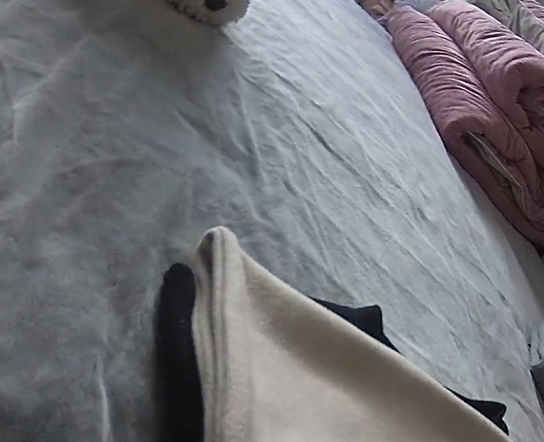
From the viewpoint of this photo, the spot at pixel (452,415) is 26.6 cm away.
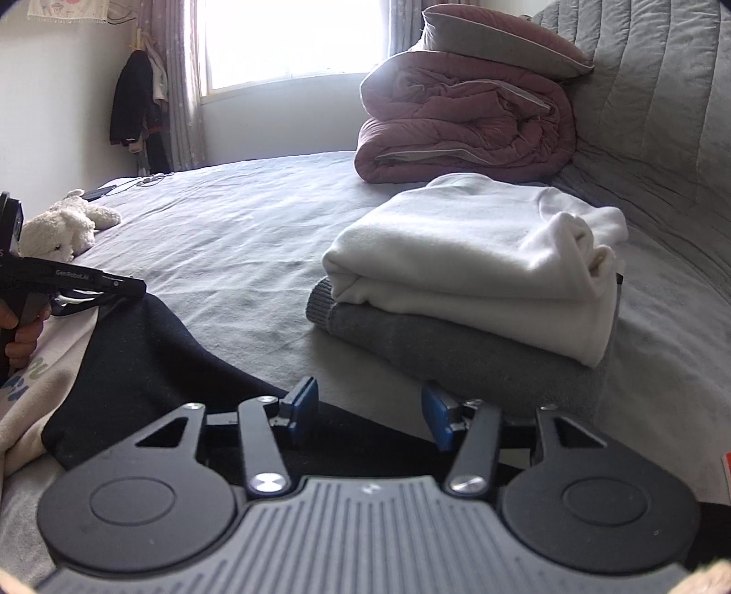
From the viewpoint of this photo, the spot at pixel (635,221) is 37.9 cm away.
